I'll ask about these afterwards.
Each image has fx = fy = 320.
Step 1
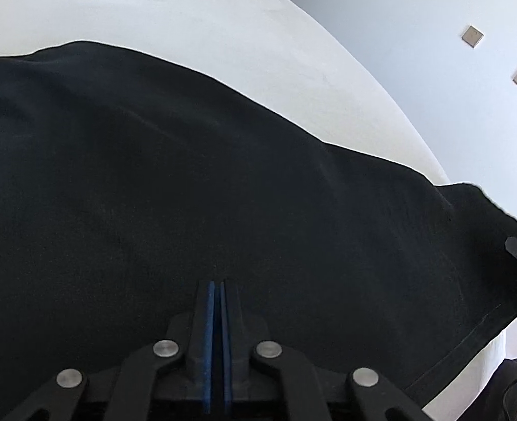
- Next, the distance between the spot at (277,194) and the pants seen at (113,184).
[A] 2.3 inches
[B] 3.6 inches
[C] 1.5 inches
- B
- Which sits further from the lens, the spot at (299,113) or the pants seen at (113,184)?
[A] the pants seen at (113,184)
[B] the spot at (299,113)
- B
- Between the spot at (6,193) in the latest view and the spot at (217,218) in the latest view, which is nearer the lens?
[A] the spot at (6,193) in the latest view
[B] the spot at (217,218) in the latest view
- A
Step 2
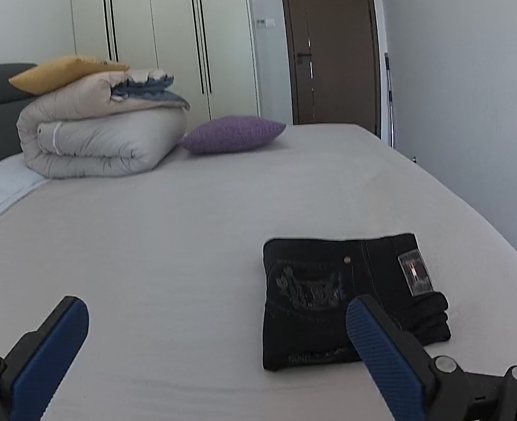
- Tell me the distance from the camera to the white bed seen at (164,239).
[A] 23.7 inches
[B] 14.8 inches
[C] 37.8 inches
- A
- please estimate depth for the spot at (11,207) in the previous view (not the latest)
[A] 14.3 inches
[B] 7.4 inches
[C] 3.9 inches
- C
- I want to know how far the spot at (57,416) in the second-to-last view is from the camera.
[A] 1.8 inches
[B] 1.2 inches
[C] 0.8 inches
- A
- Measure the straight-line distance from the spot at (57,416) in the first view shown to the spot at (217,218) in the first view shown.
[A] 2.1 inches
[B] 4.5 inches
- B
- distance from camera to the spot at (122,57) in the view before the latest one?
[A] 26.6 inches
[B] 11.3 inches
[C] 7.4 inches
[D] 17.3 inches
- C
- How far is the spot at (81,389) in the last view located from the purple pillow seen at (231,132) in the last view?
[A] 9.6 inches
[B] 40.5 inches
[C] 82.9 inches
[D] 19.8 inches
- B
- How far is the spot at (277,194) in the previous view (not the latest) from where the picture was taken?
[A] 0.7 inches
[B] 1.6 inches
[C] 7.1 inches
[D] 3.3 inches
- C
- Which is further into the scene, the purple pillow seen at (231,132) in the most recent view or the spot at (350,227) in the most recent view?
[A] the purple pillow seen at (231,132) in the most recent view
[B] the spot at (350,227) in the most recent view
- A
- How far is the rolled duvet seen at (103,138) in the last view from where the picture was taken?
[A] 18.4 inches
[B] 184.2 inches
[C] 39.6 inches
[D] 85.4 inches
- C
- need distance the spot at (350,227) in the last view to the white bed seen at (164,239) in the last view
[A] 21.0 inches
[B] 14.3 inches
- B
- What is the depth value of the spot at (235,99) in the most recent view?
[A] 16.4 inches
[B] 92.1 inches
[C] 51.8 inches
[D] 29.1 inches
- B
